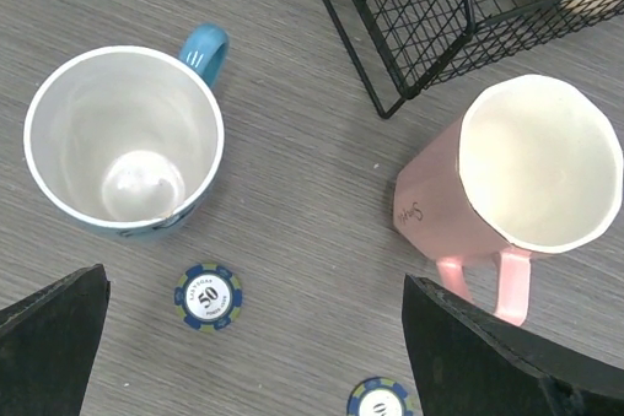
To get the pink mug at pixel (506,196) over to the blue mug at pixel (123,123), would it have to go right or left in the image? Left.
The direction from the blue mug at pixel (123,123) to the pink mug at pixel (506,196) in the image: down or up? Down.
